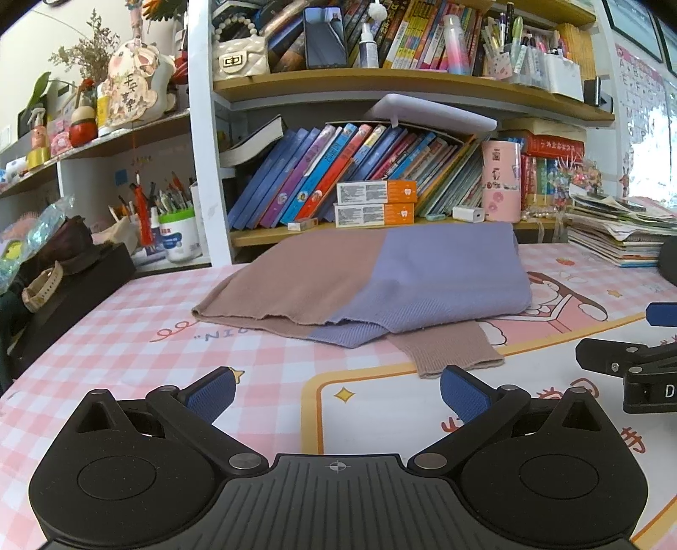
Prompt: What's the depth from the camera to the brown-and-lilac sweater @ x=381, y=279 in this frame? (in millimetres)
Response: The brown-and-lilac sweater @ x=381, y=279 sits about 379 millimetres away.

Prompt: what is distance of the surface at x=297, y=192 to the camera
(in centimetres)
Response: About 58.6 centimetres from the camera.

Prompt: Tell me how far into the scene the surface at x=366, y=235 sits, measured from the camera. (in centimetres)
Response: The surface at x=366, y=235 sits about 43.6 centimetres away.

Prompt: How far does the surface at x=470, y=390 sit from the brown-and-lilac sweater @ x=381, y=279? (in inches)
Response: I'd say 10.9 inches.

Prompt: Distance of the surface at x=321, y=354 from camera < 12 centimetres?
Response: Nope.

